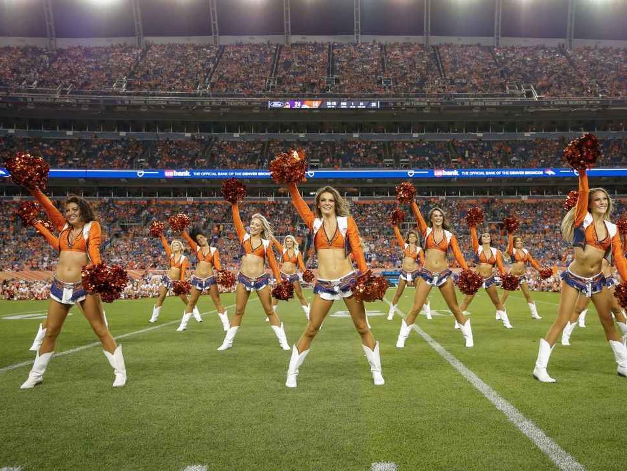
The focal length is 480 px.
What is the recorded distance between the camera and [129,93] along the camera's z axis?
38596mm

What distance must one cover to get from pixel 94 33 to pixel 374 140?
93.7ft

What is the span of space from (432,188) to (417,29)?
17.5 metres

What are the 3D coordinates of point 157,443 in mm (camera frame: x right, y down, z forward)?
(-1313, 1754, 4138)

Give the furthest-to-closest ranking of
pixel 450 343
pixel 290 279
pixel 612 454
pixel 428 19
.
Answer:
pixel 428 19 → pixel 290 279 → pixel 450 343 → pixel 612 454

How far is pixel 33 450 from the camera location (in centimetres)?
403

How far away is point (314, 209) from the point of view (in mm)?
6155

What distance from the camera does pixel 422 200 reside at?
38903mm

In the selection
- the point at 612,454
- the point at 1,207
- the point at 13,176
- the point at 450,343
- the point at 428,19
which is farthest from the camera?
the point at 428,19

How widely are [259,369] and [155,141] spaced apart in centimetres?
3790

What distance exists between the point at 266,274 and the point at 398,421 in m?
4.58

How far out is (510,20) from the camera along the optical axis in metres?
44.2

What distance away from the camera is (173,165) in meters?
38.8

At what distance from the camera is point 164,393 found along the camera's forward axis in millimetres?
5756

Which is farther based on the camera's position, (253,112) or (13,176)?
(253,112)

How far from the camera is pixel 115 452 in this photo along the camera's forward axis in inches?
156

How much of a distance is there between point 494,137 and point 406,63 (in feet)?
34.3

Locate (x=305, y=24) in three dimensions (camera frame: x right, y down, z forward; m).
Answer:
(-0.74, -20.09, 45.97)

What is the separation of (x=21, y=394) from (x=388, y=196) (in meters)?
35.7

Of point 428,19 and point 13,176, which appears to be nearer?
point 13,176

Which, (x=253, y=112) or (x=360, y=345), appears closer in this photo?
(x=360, y=345)

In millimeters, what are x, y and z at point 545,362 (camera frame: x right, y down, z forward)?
(2915, 1587, 5869)

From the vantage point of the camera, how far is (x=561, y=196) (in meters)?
38.0
